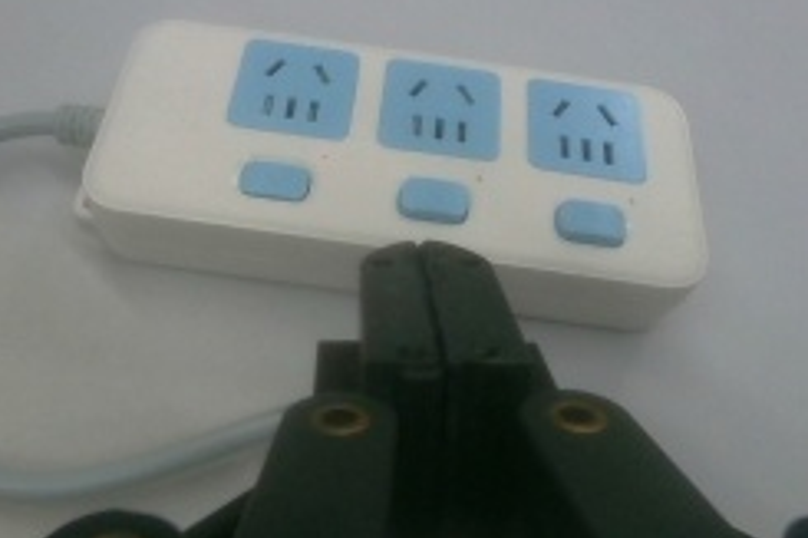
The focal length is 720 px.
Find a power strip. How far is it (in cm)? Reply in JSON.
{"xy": [295, 150], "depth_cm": 19.6}
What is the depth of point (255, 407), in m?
0.19
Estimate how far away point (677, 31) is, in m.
0.28
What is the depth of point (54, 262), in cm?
20.5
